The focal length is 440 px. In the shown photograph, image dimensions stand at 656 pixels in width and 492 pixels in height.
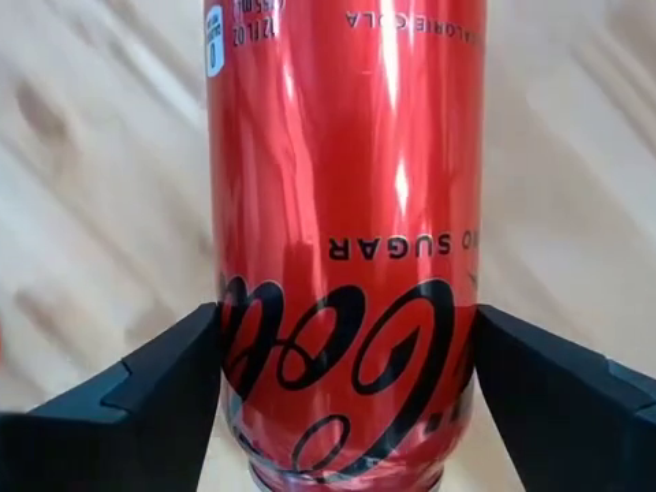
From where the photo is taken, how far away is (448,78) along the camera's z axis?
81 mm

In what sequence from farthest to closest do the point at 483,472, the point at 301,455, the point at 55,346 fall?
the point at 55,346 > the point at 483,472 > the point at 301,455

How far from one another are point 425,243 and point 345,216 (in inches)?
0.63

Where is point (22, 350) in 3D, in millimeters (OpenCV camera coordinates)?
(-205, 70, 288)

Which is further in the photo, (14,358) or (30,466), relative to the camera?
(14,358)

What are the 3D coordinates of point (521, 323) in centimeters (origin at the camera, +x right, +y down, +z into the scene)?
(4.0, 1.6, 9.3)

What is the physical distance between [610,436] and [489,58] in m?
0.130

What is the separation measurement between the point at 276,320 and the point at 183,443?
0.086ft

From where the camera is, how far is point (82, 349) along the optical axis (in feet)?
0.883

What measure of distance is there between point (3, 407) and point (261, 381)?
341mm

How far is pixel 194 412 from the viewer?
80mm

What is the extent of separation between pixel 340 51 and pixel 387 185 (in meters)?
0.024

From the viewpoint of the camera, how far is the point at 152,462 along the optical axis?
0.064 metres

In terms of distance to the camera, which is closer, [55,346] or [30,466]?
[30,466]

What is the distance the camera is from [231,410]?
9.3cm

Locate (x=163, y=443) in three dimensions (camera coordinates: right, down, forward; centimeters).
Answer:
(-2.5, 3.0, 6.7)

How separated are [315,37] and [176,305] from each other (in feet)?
0.621

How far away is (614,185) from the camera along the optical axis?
0.157 m

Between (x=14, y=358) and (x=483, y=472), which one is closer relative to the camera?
(x=483, y=472)

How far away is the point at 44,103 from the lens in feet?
0.702

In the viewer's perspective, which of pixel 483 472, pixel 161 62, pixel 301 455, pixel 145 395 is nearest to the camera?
pixel 145 395

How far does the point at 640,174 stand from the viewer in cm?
15.3

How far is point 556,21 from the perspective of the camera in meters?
0.145
